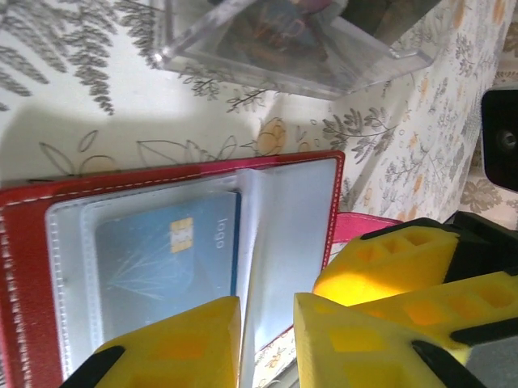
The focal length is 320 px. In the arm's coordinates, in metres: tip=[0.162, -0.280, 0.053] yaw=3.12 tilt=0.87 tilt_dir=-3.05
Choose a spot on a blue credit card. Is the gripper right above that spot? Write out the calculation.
Blue credit card: pixel (162, 258)
Spot straight below the gripper: (198, 270)
Offset right in the picture ~ -0.013 m
Offset up in the picture ~ 0.011 m
Picture right, in the arm's axes = (cos(yaw), sin(yaw)) = (cos(3.12), sin(3.12)) = (-1.000, 0.022)
Picture up, in the arm's axes = (-sin(yaw), cos(yaw)) = (-0.022, -1.000)
Move = offset right * picture right + offset up * picture up = -0.013 * (-1.000, 0.022) + 0.011 * (-0.022, -1.000) = (0.013, -0.011) m
Target = tip + move = (0.162, -0.280) + (0.013, -0.011) = (0.175, -0.291) m
Distance to move = sqrt(0.013**2 + (-0.011)**2) = 0.017 m
Lined up (within 0.02 m)? 0.017 < 0.02, so yes
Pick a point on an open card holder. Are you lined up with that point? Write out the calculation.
Open card holder: pixel (32, 242)
Spot straight below the gripper: (198, 270)
Offset right in the picture ~ -0.045 m
Offset up in the picture ~ 0.029 m
Picture right, in the arm's axes = (cos(yaw), sin(yaw)) = (cos(3.12), sin(3.12)) = (-1.000, 0.022)
Picture up, in the arm's axes = (-sin(yaw), cos(yaw)) = (-0.022, -1.000)
Move = offset right * picture right + offset up * picture up = -0.045 * (-1.000, 0.022) + 0.029 * (-0.022, -1.000) = (0.044, -0.030) m
Target = tip + move = (0.162, -0.280) + (0.044, -0.030) = (0.206, -0.310) m
Distance to move = sqrt(0.044**2 + (-0.030)**2) = 0.053 m
Lined up (within 0.02 m)? 0.053 >= 0.02, so no
